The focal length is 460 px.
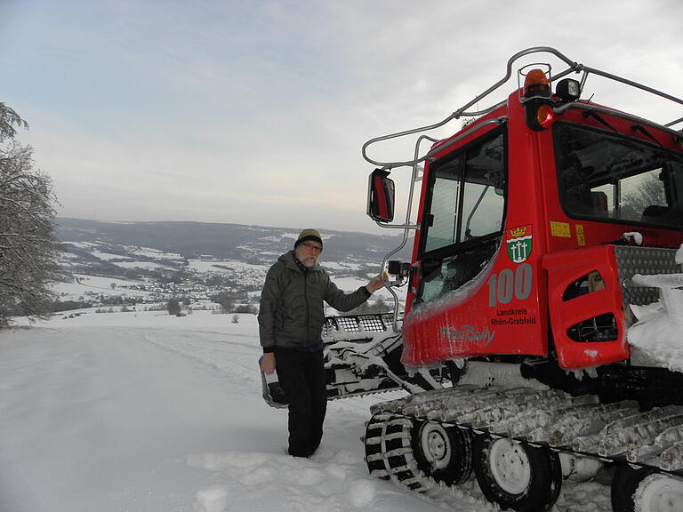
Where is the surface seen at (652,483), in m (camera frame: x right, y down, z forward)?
(1.39, 1.02, 2.05)

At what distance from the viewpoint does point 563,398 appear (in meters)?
2.79

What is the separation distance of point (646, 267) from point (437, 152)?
1761mm

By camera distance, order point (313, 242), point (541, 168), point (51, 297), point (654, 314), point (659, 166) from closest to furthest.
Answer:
1. point (654, 314)
2. point (541, 168)
3. point (659, 166)
4. point (313, 242)
5. point (51, 297)

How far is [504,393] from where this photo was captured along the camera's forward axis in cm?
300

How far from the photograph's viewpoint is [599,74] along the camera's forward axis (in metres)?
3.02

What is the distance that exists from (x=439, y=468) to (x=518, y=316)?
1.38 m

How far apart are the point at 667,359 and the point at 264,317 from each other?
2.87m

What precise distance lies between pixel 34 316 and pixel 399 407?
26.0 m

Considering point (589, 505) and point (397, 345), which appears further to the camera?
point (397, 345)

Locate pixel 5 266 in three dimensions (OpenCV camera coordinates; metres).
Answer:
(-14.20, 0.43, 19.36)

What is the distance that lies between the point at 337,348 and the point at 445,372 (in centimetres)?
114

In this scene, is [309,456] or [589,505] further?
[309,456]

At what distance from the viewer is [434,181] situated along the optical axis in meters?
3.75

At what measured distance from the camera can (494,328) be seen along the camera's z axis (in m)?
2.80

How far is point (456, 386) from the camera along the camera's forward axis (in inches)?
138

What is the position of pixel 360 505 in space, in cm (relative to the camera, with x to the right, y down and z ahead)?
(12, 161, 296)

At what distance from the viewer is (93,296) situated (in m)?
75.1

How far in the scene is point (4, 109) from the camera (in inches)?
723

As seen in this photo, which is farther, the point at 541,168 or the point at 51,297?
the point at 51,297

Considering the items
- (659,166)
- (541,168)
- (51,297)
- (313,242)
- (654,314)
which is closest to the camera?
(654,314)

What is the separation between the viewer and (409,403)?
3.39 m

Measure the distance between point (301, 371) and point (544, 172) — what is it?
253 cm
